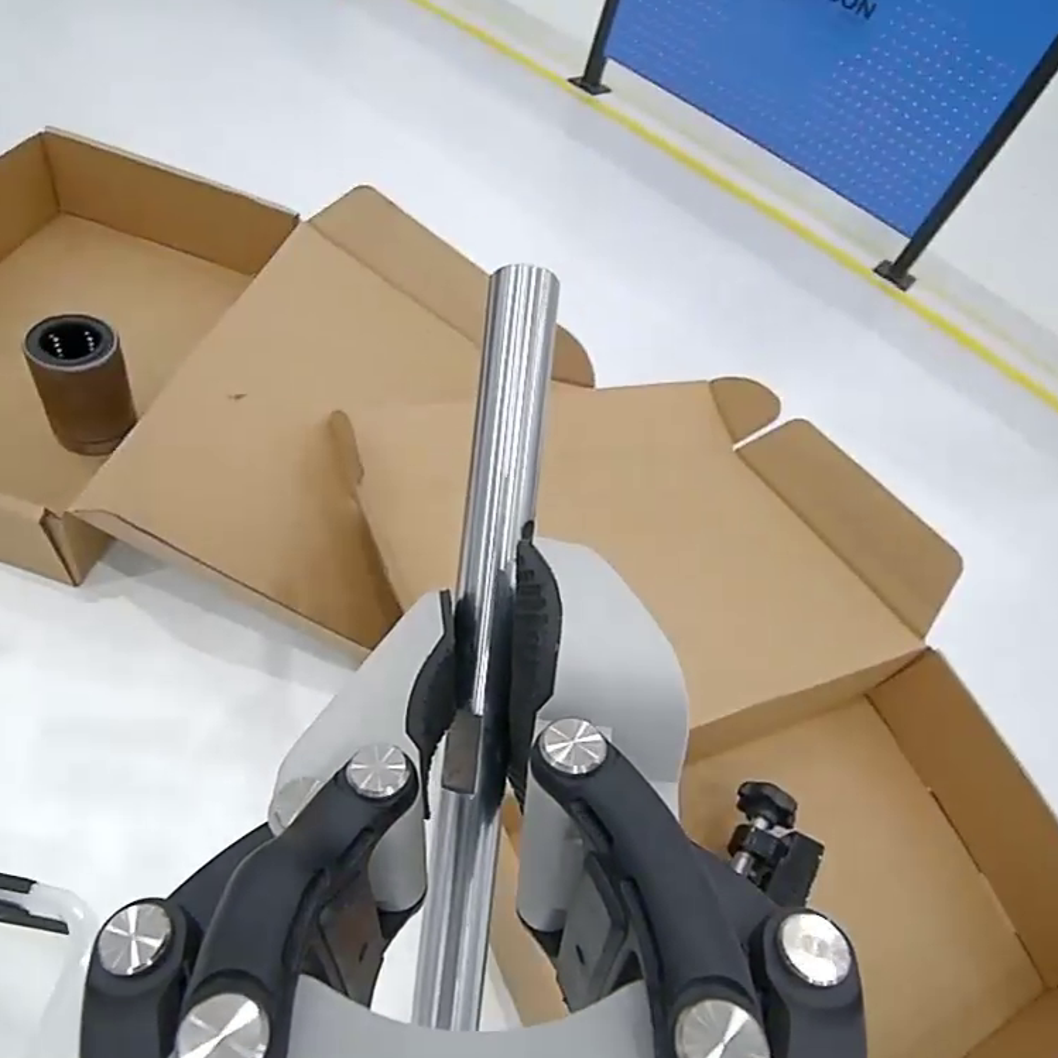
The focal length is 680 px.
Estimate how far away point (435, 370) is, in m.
0.501
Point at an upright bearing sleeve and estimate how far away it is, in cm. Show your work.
Position in the image: (82, 389)
Edge pixels: (42, 398), (126, 367)
Span in pixels = √((126 − 42)² + (398 − 367)²) = 90 px
Real span ≈ 4.9 cm
Distance = focal length × real span ÷ span in pixels = 680 × 4.9 ÷ 90 = 37.0 cm
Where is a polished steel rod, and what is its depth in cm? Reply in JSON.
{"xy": [516, 418], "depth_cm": 13.0}
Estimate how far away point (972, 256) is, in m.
2.111
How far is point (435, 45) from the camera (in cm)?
240.3
